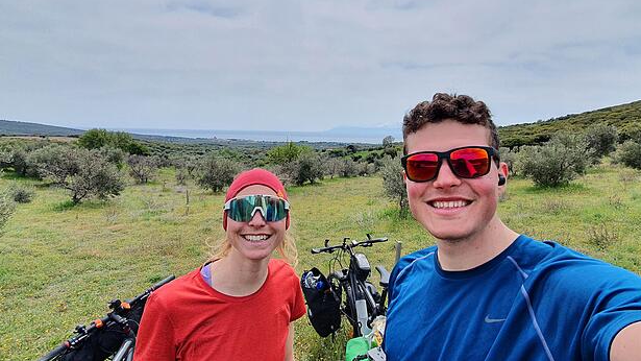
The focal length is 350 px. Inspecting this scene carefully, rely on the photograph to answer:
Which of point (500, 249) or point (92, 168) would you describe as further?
point (92, 168)

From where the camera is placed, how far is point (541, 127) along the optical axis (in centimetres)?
7626

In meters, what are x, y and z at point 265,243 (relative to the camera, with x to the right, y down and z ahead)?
(-0.32, 0.37, 2.09)

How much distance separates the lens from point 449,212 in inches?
61.2

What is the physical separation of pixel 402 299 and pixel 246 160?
46933 mm

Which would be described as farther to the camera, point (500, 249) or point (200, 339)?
point (200, 339)

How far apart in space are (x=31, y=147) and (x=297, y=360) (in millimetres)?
45888

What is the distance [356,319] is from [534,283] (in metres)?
3.22

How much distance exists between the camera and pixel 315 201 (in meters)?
21.4

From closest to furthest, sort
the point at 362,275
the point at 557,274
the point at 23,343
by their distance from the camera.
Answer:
the point at 557,274 → the point at 362,275 → the point at 23,343

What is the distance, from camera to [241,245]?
2.08 meters

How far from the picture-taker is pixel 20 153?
32.2 metres

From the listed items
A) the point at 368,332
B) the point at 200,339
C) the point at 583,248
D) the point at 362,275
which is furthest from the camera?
the point at 583,248

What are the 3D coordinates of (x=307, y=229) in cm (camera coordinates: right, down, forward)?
(-47, 190, 1403)

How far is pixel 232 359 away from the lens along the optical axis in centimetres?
202

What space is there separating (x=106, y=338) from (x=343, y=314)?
321cm

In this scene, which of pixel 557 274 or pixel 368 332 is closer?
pixel 557 274

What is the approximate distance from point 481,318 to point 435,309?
24cm

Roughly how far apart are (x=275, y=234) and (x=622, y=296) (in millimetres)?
1625

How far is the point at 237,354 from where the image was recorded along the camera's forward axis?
2.03 metres

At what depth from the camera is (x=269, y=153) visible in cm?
4006

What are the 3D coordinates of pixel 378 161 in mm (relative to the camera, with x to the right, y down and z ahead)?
(7149, -2350, 42709)

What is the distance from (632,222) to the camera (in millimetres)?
11152
